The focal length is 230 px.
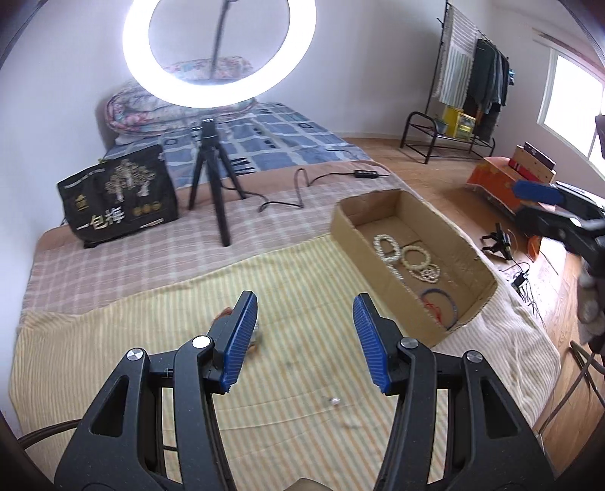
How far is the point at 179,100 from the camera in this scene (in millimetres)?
242

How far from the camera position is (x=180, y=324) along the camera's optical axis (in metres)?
0.250

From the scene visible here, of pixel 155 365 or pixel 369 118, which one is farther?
pixel 369 118

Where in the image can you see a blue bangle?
(441, 308)

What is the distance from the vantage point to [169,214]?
380mm

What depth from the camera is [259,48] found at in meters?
1.097

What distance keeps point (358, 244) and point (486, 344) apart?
0.267 meters

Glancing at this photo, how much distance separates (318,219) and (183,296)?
26.8 centimetres

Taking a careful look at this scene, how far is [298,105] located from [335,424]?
175.4cm

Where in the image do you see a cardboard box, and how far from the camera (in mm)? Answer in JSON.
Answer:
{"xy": [378, 204], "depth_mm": 414}

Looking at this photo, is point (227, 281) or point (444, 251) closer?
point (227, 281)

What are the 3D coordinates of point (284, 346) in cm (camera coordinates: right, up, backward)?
(-2.3, -12.5, -25.0)

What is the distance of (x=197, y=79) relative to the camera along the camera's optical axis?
0.239 metres

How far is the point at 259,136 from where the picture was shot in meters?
0.806

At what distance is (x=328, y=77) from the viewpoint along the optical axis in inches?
55.45

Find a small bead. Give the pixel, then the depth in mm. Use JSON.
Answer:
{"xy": [335, 401], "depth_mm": 203}

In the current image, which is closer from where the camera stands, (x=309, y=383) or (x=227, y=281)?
(x=309, y=383)

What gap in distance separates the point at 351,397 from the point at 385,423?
2.12 inches

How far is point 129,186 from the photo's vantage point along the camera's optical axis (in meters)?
0.315

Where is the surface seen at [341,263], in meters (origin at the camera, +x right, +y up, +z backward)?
(0.057, -0.037, -0.350)
